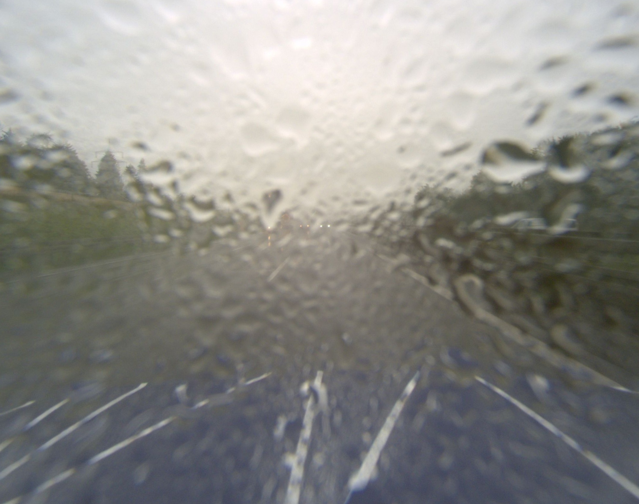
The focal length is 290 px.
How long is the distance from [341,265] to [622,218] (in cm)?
3410

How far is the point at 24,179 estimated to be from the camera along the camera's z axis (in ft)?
254

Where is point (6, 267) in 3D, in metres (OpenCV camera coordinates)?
(-12.12, 0.53, 11.57)

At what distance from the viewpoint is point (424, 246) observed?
12.1m

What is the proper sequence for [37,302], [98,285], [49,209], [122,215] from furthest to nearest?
[122,215] > [49,209] > [98,285] > [37,302]

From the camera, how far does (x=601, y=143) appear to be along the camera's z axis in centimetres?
3015

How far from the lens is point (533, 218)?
130 ft

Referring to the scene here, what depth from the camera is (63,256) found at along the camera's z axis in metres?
13.9

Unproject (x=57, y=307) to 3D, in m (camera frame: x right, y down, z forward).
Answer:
(-5.21, 1.08, 6.03)

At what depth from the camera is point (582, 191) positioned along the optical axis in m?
32.9

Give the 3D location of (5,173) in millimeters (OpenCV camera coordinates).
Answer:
(-79279, -20017, 73158)

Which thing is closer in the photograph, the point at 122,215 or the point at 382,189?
the point at 382,189

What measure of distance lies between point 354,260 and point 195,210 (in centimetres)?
3845

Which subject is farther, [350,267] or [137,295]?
[350,267]

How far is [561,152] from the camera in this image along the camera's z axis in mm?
34852

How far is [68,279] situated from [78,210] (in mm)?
18580

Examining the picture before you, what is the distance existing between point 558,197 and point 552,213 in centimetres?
199

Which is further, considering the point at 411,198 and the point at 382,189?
the point at 382,189

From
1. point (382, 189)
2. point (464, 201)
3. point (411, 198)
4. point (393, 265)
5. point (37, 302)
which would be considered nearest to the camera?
point (411, 198)

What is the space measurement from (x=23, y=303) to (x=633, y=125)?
1821 inches

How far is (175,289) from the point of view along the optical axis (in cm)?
757

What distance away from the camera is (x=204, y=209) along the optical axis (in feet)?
167

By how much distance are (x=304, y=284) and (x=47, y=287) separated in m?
6.98
